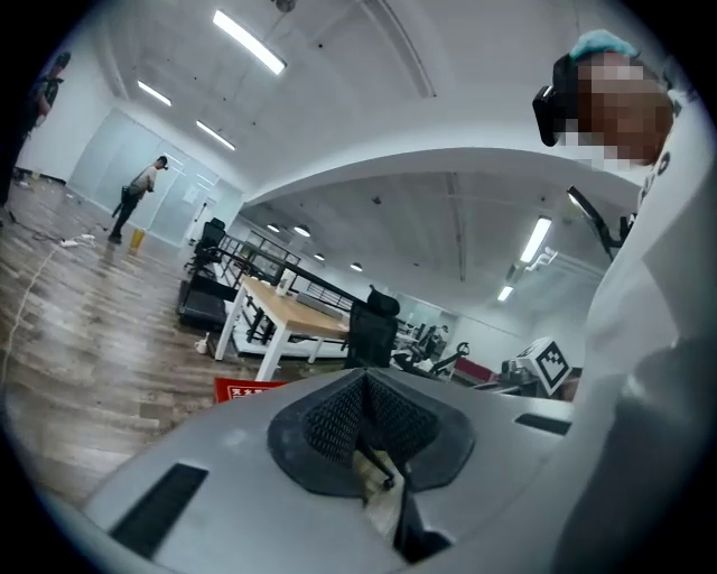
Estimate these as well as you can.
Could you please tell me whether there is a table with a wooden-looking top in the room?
Yes, there is a table with a wooden-looking top.

Along the viewing direction, how far away is the box located at x=249, y=388? Reply in plain English.
Seen from the camera, the box located at x=249, y=388 lies at a depth of 45 cm.

How do point x=418, y=355 and point x=476, y=204 compare, which is closer to the camera? Reply in plain English.
Comparing how far point x=418, y=355 and point x=476, y=204 are from the camera, the nearer is point x=418, y=355.

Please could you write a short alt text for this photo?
A fisheye view over a gripper's dark textured jaws, showing a bright room with a table, office chairs and several people.

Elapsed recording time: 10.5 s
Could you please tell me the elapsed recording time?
The elapsed recording time is 10.5 seconds.

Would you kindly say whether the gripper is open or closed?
The gripper looks closed, with the tips of its dark jaws meeting.

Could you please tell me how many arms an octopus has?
Eight arms

Quick one: depth of point x=482, y=166? Reply in plain English.
Relative to the camera, point x=482, y=166 sits at a depth of 90 cm.

